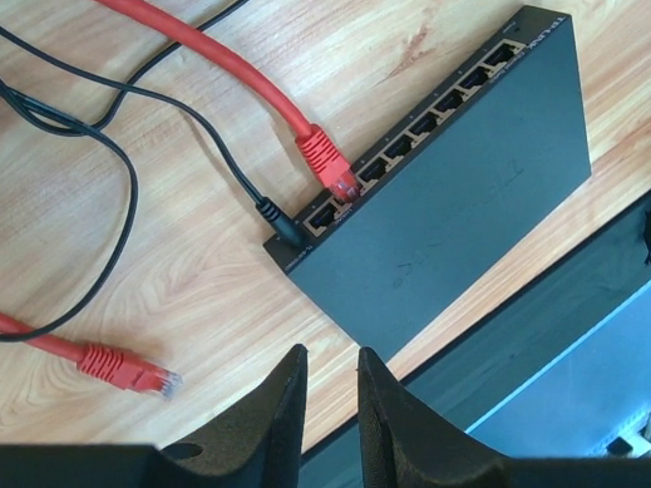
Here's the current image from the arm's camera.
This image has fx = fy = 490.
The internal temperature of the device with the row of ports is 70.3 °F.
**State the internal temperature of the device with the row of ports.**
70.3 °F

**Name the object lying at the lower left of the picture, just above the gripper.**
It is the loose end of a red network cable, with a clear plug.

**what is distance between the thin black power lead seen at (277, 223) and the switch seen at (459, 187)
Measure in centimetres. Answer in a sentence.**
The distance of the thin black power lead seen at (277, 223) from the switch seen at (459, 187) is about 8.7 cm.

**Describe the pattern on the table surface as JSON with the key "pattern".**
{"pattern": "wood grain"}

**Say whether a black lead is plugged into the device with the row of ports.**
Yes, it is.

